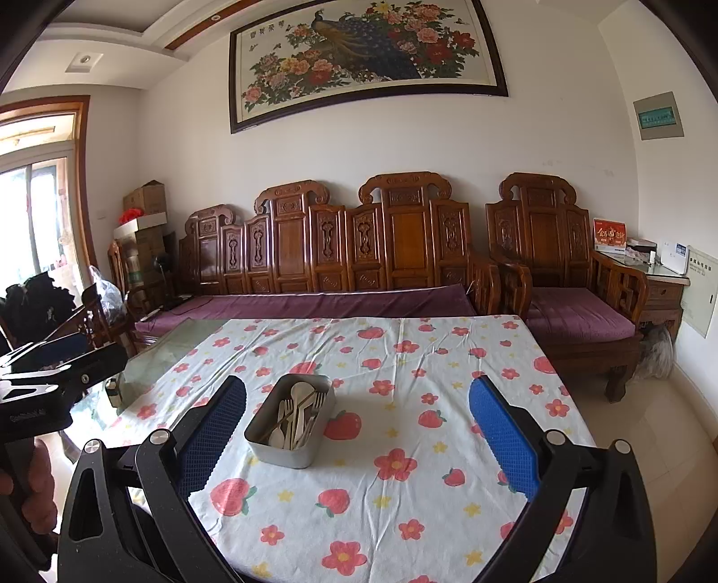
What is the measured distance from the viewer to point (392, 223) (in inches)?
58.66

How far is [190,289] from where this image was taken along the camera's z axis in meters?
1.90

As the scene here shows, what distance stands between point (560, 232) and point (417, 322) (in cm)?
114.8

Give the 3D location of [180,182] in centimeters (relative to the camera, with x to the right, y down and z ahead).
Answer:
(-144.1, -97.9, 175.5)

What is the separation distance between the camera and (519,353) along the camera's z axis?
2.068 feet

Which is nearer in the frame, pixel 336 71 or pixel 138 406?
pixel 138 406

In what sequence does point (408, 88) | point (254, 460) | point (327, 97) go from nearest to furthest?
point (254, 460), point (408, 88), point (327, 97)

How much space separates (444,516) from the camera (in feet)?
0.95

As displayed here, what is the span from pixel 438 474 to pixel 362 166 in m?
1.55

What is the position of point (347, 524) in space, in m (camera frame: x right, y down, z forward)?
(-0.014, 0.314, 0.298)

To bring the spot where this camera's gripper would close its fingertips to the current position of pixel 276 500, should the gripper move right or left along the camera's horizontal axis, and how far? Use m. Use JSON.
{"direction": "left", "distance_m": 0.128}

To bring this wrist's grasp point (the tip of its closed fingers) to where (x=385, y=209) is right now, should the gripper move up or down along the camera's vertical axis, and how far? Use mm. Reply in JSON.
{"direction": "up", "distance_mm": 558}

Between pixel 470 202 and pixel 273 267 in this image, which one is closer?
pixel 470 202

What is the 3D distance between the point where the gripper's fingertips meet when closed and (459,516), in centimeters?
33.8

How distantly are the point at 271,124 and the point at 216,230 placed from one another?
846 millimetres

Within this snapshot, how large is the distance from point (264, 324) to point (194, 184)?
1558 mm

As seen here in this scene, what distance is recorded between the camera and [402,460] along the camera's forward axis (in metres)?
0.40

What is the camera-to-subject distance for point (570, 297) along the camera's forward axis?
1101 mm

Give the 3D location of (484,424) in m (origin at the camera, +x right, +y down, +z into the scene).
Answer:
(0.052, 0.050, 0.097)

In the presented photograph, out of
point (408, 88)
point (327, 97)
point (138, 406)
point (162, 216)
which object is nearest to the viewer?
point (138, 406)

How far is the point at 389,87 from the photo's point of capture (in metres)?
1.25

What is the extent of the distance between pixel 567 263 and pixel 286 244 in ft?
5.61

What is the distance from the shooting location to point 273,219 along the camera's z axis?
1653 mm

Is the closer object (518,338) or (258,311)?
(518,338)

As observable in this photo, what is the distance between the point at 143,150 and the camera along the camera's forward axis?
1721 mm

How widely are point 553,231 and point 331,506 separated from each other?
1651mm

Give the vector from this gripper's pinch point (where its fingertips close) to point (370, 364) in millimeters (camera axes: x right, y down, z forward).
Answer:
(32, 121, 558)
